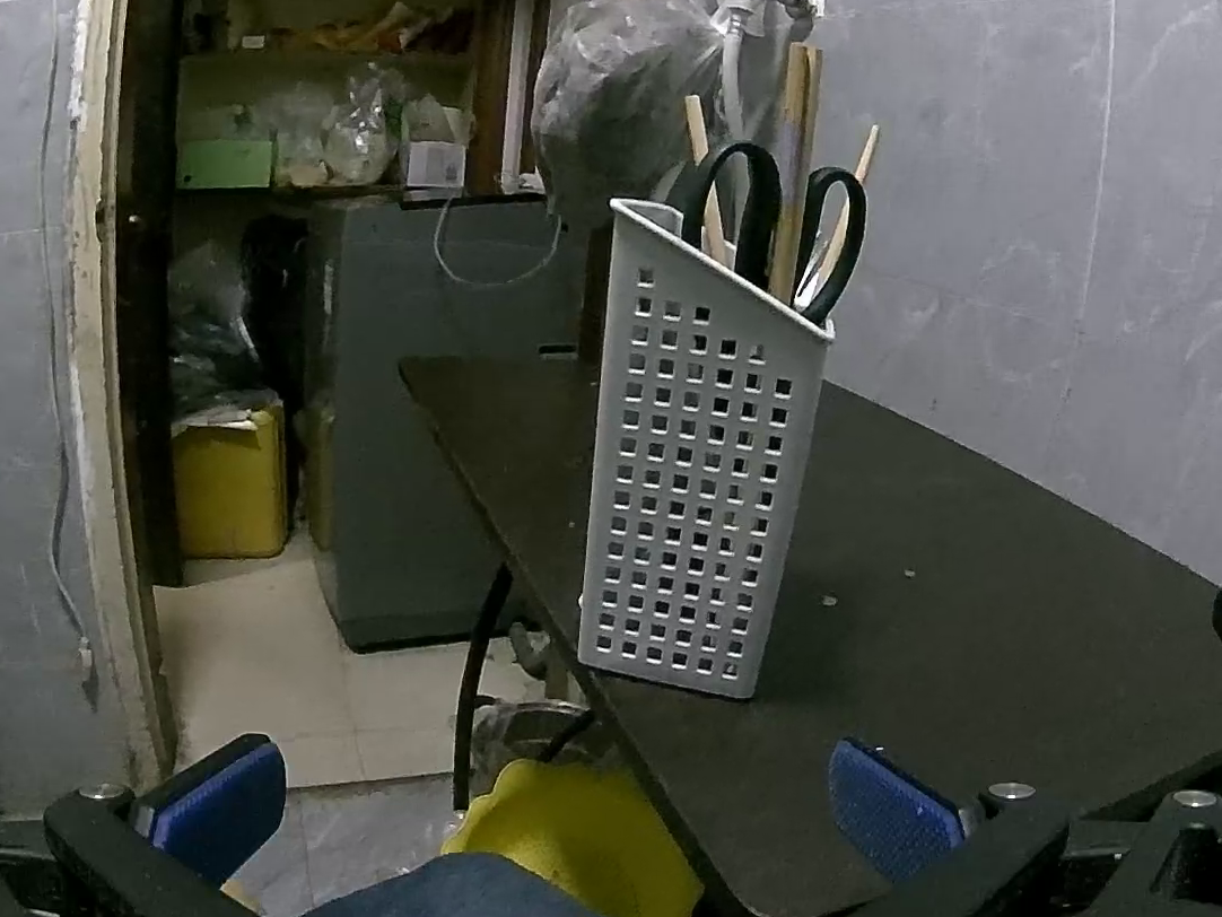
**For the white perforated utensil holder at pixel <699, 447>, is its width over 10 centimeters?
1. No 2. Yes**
1

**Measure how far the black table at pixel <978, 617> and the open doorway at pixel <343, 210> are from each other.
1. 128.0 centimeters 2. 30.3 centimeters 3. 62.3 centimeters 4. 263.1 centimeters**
1

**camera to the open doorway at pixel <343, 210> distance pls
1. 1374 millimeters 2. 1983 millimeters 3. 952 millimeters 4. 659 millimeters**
1

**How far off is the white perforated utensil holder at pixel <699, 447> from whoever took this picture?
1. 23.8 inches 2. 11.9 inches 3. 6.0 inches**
2

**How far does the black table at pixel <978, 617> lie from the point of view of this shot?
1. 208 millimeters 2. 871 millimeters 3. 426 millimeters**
3

